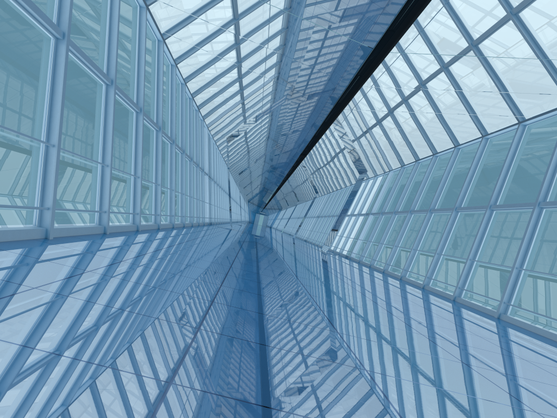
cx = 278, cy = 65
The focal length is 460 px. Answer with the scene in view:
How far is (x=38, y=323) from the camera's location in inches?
84.1

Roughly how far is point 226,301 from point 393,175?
37.0 m

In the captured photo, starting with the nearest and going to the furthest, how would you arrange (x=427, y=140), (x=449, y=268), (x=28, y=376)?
(x=28, y=376)
(x=427, y=140)
(x=449, y=268)

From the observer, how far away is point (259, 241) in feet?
54.2

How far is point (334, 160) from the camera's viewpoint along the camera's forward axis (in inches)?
781

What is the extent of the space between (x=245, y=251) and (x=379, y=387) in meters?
7.98

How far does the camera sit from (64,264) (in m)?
3.68

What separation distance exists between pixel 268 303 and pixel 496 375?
73.6 inches

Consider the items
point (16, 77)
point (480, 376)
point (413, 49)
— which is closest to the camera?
point (480, 376)

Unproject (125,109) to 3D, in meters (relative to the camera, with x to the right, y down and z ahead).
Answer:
(-8.85, 2.57, 26.71)

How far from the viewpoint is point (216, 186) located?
75.3 ft

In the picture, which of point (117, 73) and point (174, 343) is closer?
point (174, 343)

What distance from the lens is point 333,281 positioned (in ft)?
25.9

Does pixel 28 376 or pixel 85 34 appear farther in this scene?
pixel 85 34

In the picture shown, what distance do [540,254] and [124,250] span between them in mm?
34994

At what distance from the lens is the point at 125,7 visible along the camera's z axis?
117ft

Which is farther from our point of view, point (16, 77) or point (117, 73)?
point (16, 77)

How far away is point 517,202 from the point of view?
1297 inches

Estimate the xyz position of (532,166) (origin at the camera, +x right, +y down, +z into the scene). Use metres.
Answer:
(19.46, 7.73, 35.32)

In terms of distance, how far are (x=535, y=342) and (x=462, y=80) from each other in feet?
13.6

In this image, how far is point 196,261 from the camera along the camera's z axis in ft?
19.8

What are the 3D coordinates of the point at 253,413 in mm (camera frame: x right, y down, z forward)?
(-92, 1294, 1714)

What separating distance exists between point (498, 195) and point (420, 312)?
230 inches
